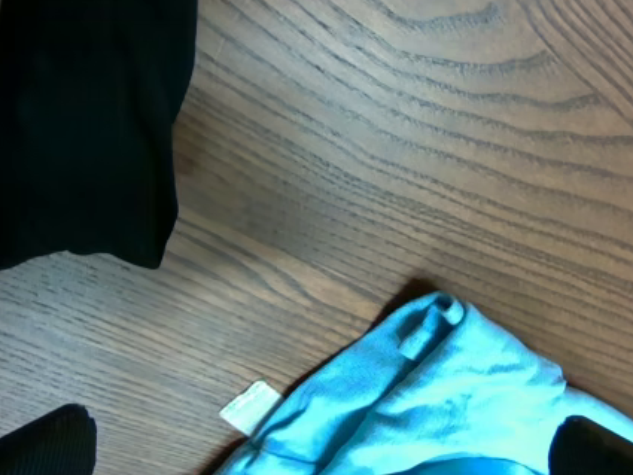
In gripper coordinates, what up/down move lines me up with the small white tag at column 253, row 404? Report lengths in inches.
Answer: down by 3.4
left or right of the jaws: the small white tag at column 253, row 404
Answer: left
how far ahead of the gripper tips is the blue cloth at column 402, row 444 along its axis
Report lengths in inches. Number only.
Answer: 3.4
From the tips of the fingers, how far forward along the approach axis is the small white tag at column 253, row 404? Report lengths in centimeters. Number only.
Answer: 10.2
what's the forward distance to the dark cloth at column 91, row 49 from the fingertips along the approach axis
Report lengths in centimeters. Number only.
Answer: 4.0
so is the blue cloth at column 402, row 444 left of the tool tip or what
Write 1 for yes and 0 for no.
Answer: 0
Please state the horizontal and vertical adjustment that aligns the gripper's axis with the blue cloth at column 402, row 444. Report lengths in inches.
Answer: right by 1.4, down by 3.8
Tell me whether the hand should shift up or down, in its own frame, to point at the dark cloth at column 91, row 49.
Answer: up
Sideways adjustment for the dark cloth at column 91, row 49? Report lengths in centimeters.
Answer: left by 4.9
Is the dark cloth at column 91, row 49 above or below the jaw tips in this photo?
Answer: above
